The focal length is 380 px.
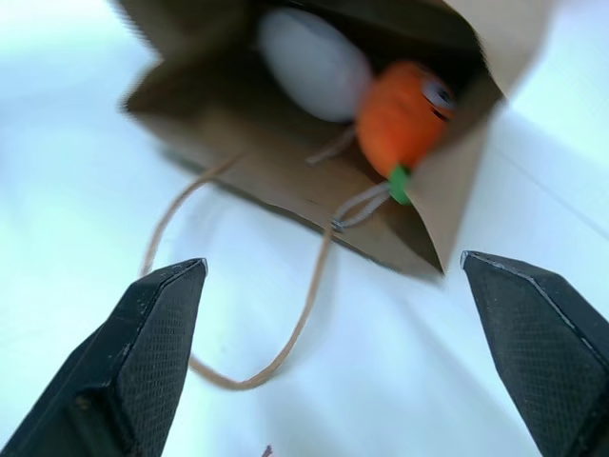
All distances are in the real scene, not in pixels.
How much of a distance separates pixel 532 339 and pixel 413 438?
101 millimetres

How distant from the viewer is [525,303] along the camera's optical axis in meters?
0.075

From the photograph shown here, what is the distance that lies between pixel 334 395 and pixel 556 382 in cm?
11.0

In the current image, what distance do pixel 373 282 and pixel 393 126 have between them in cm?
8.5

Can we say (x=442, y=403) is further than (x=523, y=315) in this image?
Yes

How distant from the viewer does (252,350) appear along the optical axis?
171mm

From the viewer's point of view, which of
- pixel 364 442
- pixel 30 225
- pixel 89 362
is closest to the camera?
pixel 89 362

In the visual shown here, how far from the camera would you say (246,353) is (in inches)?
6.69

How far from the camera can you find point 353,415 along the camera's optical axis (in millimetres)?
158

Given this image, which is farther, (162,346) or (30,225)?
(30,225)

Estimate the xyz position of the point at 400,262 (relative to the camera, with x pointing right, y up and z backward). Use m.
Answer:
(0.053, -0.018, -0.198)

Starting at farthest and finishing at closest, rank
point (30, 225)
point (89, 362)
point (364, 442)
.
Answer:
point (30, 225)
point (364, 442)
point (89, 362)

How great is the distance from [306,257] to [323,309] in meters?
0.032

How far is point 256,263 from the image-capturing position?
20.1 centimetres

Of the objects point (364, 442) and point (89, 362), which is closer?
point (89, 362)

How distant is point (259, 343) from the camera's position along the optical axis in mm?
174

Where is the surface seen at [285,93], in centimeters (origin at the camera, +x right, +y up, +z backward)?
(-0.9, 9.2, -25.6)

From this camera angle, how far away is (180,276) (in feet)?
0.278

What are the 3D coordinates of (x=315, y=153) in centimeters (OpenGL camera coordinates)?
(1.0, 4.6, -23.3)

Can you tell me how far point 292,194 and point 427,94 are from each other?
93 millimetres

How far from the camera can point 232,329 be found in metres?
0.176

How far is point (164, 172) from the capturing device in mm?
230

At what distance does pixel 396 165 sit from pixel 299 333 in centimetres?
10.1
